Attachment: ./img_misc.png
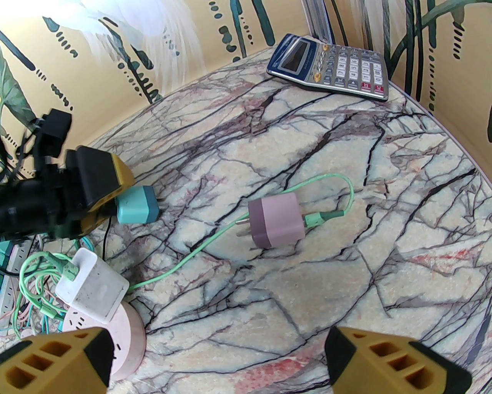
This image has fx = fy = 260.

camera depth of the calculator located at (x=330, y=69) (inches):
12.3
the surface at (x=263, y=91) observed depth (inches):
14.6
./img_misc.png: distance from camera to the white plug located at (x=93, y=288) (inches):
7.6
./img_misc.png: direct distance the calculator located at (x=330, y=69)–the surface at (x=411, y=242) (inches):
10.3
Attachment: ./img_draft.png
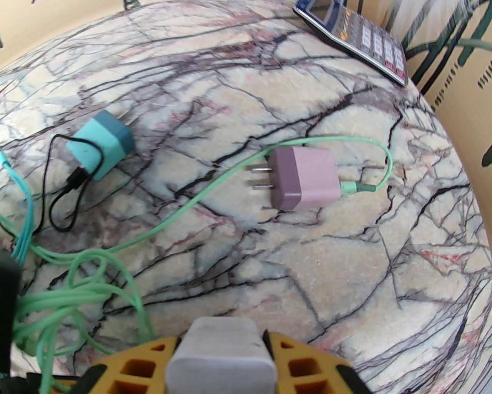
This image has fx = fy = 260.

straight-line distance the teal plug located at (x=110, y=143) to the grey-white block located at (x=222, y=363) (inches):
6.6
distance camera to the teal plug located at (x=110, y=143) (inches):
7.0
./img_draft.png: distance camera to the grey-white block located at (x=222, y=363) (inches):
2.3
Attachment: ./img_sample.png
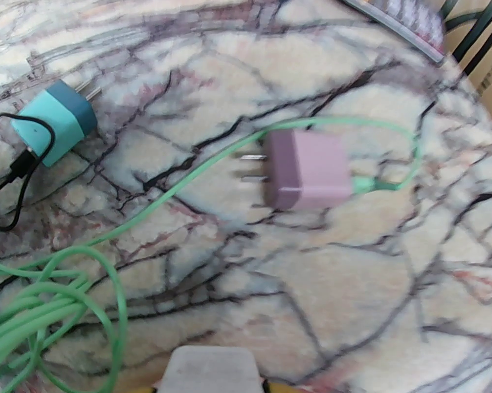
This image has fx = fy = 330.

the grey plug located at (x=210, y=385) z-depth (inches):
3.1
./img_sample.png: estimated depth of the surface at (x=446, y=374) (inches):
6.5
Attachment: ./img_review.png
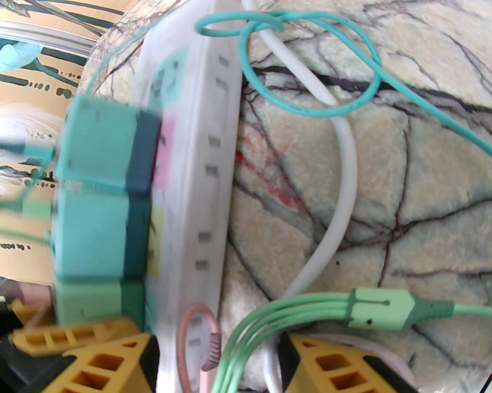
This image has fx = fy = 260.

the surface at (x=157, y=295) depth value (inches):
4.3
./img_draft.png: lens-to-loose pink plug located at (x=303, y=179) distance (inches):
6.5
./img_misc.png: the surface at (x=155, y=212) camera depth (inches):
11.3
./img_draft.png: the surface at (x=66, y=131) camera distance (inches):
8.4
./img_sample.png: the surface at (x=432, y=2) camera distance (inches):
13.2
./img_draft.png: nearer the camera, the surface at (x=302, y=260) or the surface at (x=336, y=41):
surface at (x=302, y=260)
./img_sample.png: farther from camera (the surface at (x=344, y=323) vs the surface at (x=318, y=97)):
surface at (x=318, y=97)
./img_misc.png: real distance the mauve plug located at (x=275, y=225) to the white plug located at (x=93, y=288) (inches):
6.6
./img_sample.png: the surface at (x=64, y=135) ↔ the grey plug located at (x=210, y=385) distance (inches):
6.4
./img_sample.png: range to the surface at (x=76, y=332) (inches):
5.9
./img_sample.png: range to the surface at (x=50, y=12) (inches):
9.6
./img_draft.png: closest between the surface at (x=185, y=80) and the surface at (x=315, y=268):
surface at (x=315, y=268)
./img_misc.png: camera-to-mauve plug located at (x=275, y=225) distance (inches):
8.5
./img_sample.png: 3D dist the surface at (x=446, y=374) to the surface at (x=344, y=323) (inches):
3.8
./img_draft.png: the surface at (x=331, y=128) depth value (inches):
8.4
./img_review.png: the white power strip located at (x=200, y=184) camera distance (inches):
4.3
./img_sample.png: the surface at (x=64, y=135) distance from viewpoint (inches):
6.8
